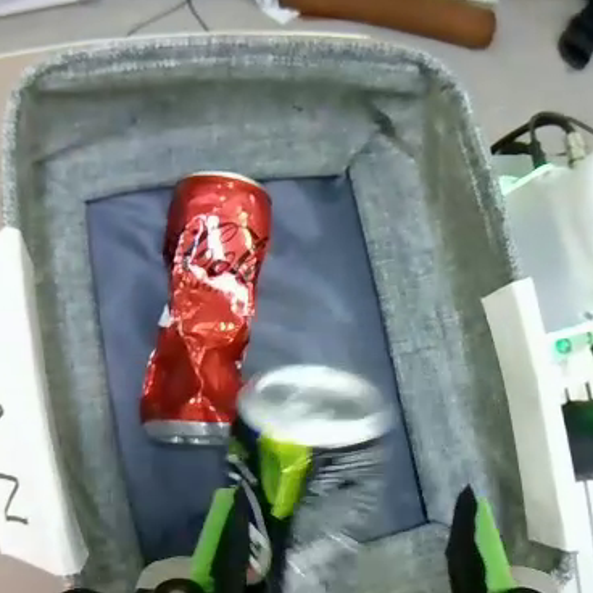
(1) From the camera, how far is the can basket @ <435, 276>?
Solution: 12.7 inches.
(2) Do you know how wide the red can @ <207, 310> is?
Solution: 1.6 inches.
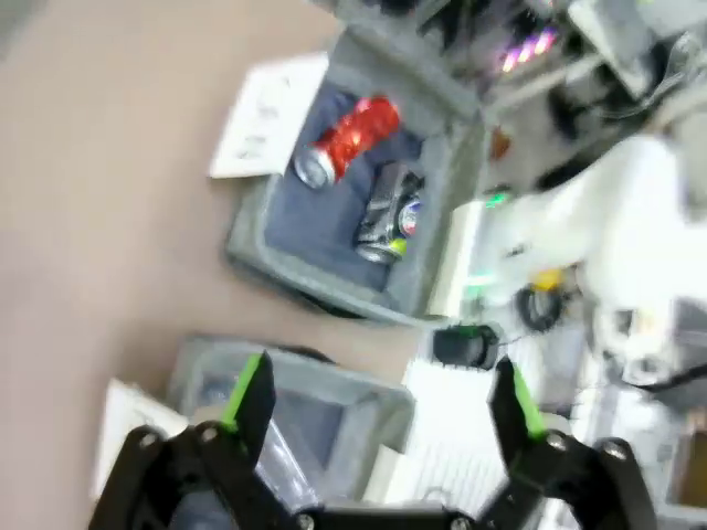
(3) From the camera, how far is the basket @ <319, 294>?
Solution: 13.0 inches.
